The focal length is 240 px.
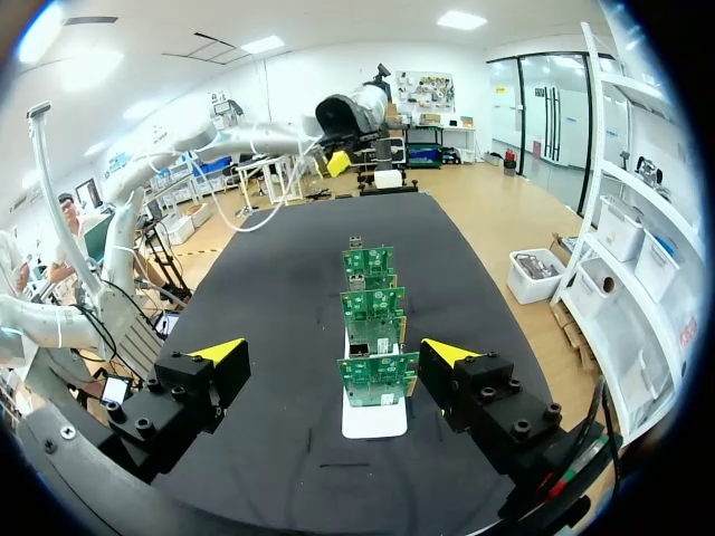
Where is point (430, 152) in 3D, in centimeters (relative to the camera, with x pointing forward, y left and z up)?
(352.0, -146.2, 185.2)

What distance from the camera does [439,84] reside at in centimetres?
314.0

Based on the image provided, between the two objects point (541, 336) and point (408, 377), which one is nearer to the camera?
point (408, 377)

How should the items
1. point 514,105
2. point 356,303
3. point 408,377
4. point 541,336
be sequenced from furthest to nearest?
1. point 514,105
2. point 541,336
3. point 356,303
4. point 408,377

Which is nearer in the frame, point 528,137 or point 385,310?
point 385,310

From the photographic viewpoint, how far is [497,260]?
5.024 feet

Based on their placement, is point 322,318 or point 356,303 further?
point 322,318

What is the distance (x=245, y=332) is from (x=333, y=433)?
24.8 centimetres

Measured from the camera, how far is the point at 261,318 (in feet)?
1.383

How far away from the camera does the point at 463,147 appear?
3798mm

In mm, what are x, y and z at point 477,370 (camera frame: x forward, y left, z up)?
(64, -45, -37)

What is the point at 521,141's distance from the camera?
2.893 metres

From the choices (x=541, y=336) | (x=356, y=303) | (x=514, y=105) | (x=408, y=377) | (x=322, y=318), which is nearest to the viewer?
(x=408, y=377)

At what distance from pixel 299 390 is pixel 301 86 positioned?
14.224 ft

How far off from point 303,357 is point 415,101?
4503 millimetres

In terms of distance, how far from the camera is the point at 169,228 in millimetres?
2715

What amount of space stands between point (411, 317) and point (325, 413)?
0.676 ft

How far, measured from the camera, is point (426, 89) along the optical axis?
3240mm

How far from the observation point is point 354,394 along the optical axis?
212 millimetres

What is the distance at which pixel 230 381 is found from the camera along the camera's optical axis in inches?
3.21

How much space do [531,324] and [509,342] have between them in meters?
1.142

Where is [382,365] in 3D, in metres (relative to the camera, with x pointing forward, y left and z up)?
(0.174, -0.030, -0.083)
